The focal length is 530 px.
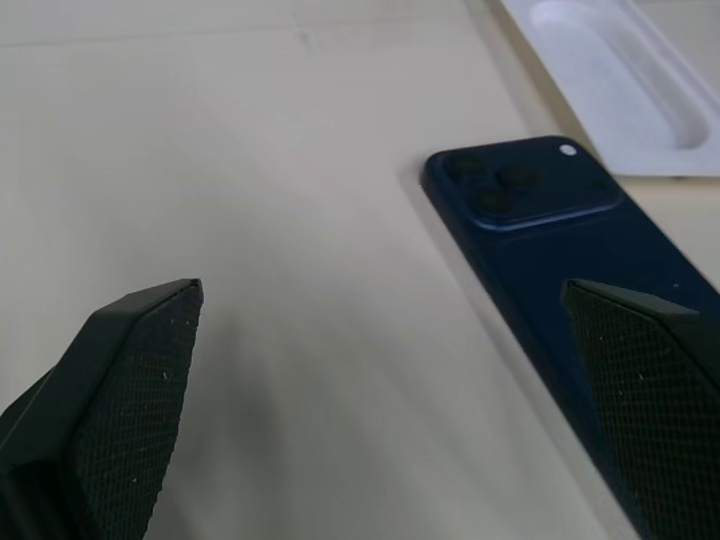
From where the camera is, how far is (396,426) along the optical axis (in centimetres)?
13.9

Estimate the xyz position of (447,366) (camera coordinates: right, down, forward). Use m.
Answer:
(0.025, 0.027, 0.153)

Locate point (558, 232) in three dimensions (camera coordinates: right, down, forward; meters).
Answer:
(0.069, -0.013, 0.186)

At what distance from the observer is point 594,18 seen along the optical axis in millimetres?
294

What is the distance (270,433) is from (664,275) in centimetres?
14.3

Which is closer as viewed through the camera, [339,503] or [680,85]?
[339,503]

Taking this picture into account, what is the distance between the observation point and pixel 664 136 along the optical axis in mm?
240

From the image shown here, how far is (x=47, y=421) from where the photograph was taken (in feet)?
0.189

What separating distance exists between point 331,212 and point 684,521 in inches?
5.15

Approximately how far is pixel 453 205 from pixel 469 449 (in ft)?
0.273

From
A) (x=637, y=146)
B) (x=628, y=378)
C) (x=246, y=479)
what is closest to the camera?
(x=628, y=378)

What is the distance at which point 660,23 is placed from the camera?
30.2cm

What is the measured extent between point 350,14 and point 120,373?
241mm

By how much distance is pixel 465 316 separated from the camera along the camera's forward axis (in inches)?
6.44

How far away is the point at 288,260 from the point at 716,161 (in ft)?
0.635

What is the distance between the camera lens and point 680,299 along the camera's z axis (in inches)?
6.69

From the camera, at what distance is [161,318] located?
0.262ft

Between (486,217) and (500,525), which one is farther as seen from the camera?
(486,217)

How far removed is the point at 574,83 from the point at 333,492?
220 mm

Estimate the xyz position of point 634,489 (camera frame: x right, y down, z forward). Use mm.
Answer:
(41, 33, 81)

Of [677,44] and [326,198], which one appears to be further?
[677,44]

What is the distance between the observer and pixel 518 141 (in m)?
0.210

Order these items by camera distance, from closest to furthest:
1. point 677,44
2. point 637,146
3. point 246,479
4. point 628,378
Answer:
point 628,378, point 246,479, point 637,146, point 677,44
